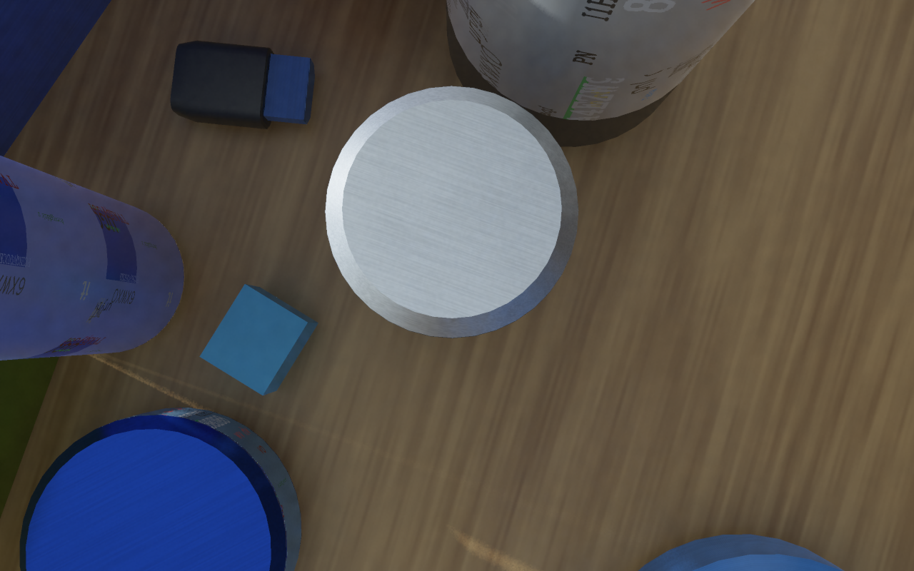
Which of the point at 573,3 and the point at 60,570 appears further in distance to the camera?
the point at 60,570

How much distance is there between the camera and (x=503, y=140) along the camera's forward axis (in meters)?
0.18

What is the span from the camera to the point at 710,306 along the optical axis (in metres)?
0.31

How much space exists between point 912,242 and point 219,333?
246 mm

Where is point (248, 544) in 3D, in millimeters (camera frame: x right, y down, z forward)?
(-65, 81, 271)

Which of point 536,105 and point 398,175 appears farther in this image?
point 536,105

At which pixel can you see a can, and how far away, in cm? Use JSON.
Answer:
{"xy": [451, 212], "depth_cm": 17.7}

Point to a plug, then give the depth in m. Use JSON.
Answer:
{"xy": [240, 85], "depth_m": 0.297}

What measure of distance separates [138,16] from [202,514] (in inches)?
7.06

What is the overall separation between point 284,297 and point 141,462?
0.242 ft

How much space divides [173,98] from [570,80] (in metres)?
0.14

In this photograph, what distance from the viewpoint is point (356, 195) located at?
17.7cm

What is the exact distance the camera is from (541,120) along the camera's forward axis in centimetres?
28.2

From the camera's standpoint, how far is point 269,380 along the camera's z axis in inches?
11.28

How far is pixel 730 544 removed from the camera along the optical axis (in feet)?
0.95

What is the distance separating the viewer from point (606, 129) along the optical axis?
0.29 m

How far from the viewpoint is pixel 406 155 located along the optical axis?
178mm

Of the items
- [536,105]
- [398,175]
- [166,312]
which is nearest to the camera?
[398,175]

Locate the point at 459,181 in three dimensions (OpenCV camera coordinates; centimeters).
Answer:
(0.1, -2.1, 17.7)
